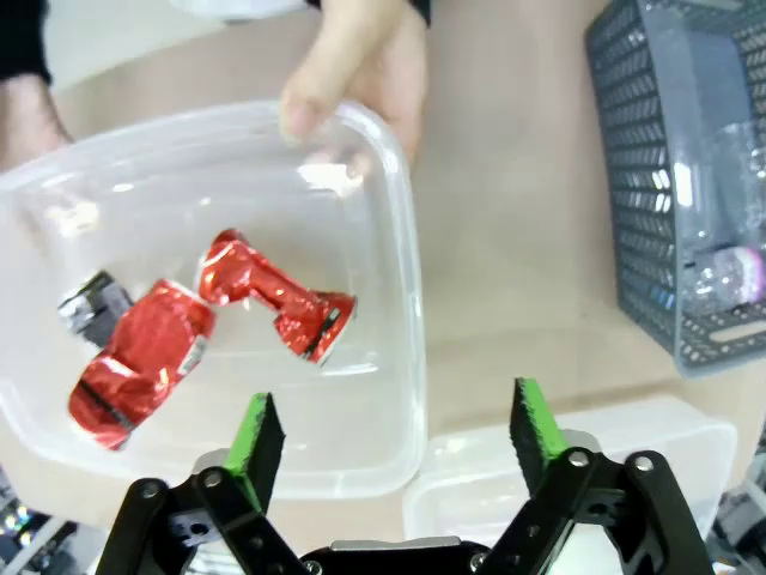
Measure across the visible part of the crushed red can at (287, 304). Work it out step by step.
True size ≈ 9.3 cm
Endpoints: (205, 257), (340, 334)
Apparent size = √((340 - 205)² + (334 - 257)²) = 155 px
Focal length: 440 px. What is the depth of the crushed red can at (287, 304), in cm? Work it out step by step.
Depth = focal length · true size / apparent size = 440 · 9.3 / 155 = 26.4 cm
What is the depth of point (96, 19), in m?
0.326
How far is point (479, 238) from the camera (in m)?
0.370
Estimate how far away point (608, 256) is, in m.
0.367
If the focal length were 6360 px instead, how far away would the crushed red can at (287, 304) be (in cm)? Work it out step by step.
Depth = focal length · true size / apparent size = 6360 · 9.3 / 155 = 381.6 cm
